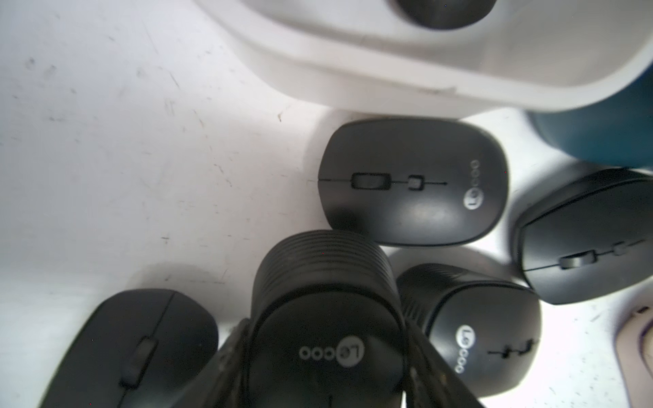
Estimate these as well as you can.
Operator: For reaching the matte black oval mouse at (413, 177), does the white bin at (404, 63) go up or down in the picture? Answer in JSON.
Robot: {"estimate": "down"}
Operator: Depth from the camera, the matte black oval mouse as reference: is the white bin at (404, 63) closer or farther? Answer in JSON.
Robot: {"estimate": "closer"}
